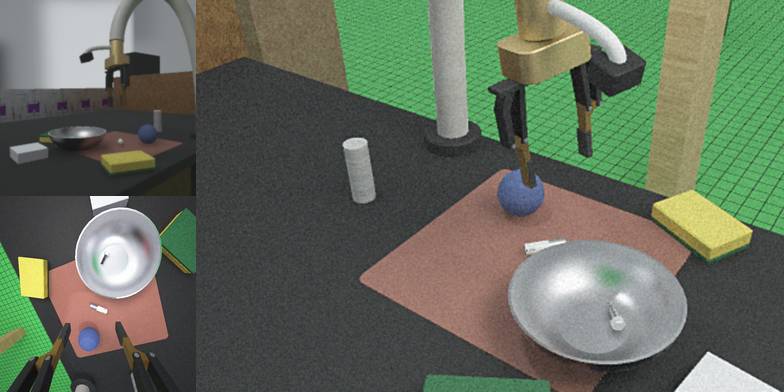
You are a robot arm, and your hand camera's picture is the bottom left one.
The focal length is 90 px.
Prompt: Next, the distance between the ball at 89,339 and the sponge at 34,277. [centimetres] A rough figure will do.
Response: 21

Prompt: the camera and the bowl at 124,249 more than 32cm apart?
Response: no

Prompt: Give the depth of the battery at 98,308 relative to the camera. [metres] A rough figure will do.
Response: 0.26

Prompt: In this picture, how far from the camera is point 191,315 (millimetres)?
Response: 264

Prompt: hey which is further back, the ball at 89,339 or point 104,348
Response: point 104,348

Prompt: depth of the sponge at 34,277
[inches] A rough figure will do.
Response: 9

